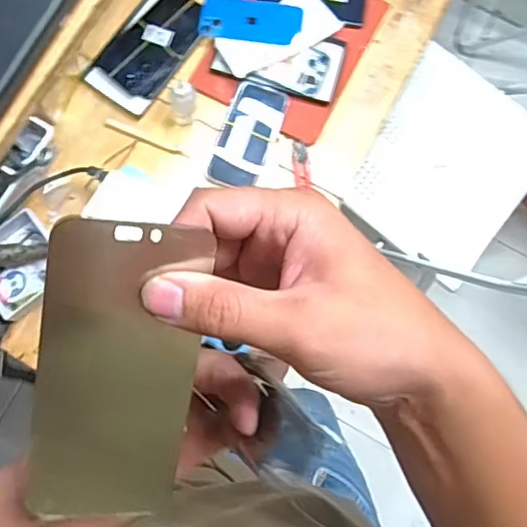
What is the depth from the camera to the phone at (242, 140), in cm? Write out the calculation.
Edges: (268, 87), (230, 186)
Real span across the line of sight ≈ 14.8 cm
Span in the image = sqrt((268 - 230)^2 + (186 - 87)^2) = 106 px
Focal length ≈ 580 px
Depth = focal length * real span / span in the image = 580 * 14.8 / 106 = 81.0 cm
